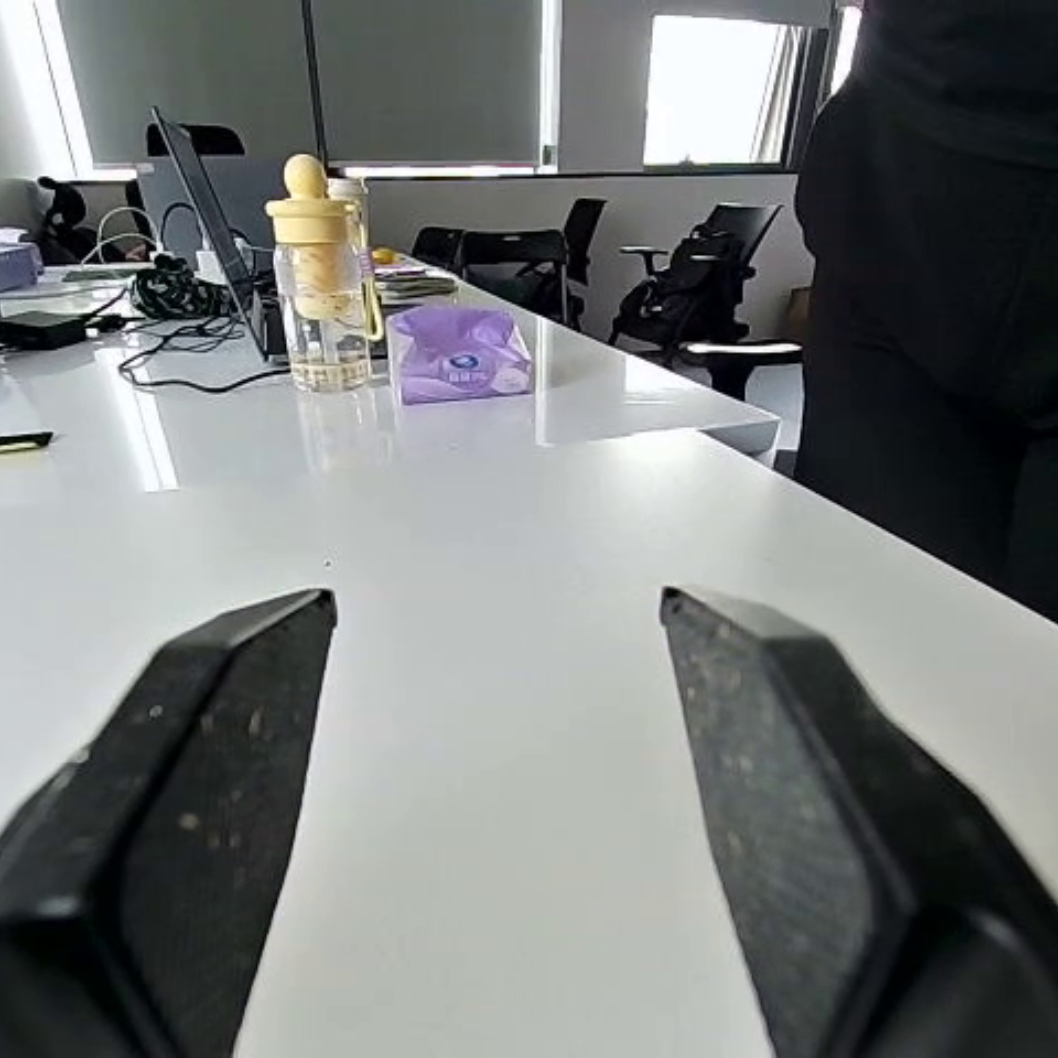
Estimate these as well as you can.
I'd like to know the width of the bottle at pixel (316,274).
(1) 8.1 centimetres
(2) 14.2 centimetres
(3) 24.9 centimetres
1
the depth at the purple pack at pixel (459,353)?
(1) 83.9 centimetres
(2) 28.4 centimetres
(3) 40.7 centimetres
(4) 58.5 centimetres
4
